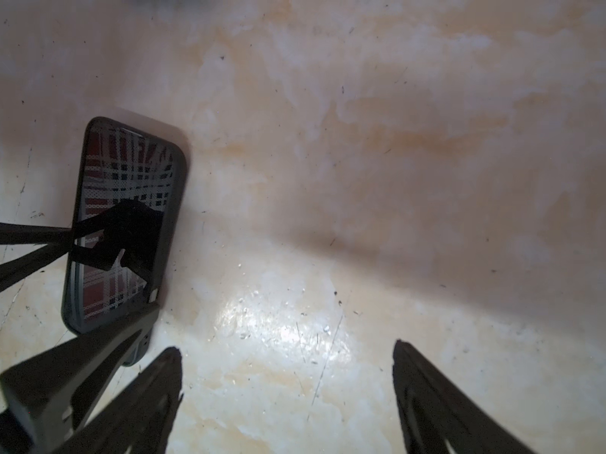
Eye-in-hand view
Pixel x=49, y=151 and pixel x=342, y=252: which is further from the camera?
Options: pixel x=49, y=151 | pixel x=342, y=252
pixel x=49, y=151

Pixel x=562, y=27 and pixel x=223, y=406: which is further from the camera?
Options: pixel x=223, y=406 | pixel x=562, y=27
pixel x=223, y=406

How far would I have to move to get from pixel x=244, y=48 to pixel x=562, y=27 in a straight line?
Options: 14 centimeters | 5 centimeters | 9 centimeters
14 centimeters

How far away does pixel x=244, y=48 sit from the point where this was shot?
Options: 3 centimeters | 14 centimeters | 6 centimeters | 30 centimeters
14 centimeters

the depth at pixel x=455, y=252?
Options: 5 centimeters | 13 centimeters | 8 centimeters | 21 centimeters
13 centimeters

